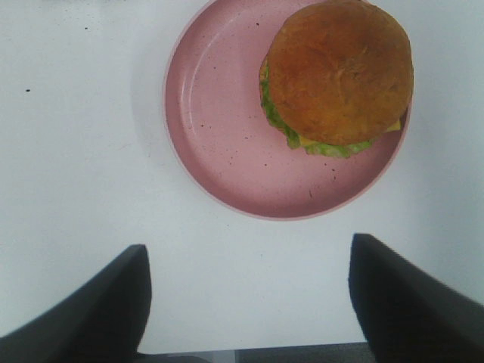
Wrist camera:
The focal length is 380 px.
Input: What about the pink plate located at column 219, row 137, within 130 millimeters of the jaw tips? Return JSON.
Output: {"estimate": false}
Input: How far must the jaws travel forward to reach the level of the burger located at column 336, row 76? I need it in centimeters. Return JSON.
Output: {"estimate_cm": 14.7}
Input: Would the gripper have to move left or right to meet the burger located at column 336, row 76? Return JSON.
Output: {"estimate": "right"}
